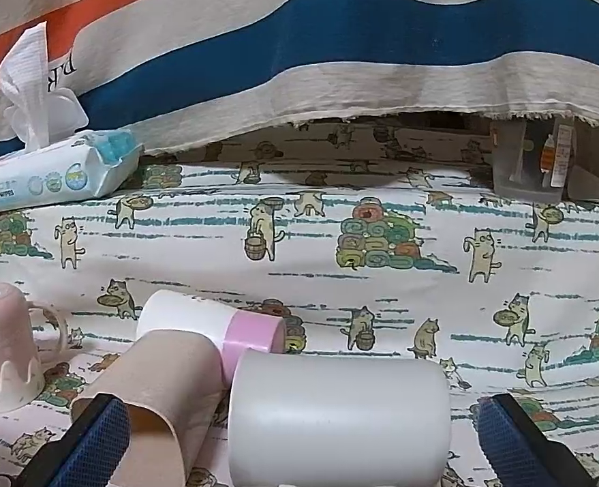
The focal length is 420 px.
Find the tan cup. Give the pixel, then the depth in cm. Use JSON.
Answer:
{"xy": [157, 406], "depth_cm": 19.6}

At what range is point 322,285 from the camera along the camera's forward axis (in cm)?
37.1

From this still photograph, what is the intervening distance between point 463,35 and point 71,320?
491 millimetres

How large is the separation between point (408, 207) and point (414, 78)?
122mm

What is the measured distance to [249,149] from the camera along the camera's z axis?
517 millimetres

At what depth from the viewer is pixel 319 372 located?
209 mm

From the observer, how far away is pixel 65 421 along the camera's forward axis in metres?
0.27

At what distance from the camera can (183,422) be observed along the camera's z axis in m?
0.21

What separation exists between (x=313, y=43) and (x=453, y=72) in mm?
147

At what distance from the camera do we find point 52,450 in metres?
0.07

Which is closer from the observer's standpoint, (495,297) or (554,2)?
(554,2)

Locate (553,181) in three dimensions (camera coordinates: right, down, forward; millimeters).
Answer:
(239, -62, 342)

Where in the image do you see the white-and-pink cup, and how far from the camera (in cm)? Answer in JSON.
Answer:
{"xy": [211, 328], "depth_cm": 30.7}

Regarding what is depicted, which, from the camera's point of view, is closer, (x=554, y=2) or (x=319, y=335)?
(x=554, y=2)

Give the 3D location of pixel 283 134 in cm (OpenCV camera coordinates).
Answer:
(-2.1, -13.6, 51.3)

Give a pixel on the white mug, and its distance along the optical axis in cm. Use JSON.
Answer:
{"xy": [339, 420], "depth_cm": 18.9}

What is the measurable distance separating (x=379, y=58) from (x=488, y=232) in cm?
18.2

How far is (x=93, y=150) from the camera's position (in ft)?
1.21

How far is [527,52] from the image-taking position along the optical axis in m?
0.28
